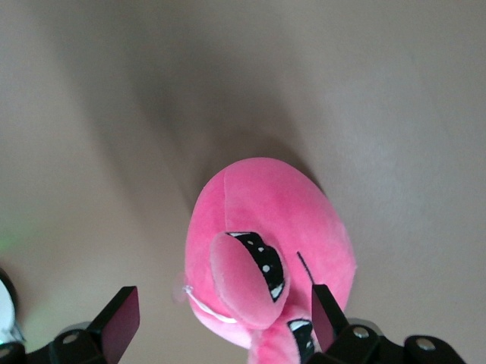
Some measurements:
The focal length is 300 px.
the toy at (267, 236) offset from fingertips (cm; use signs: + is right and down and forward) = 3, -1, 5
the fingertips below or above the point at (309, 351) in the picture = above
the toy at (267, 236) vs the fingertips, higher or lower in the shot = higher
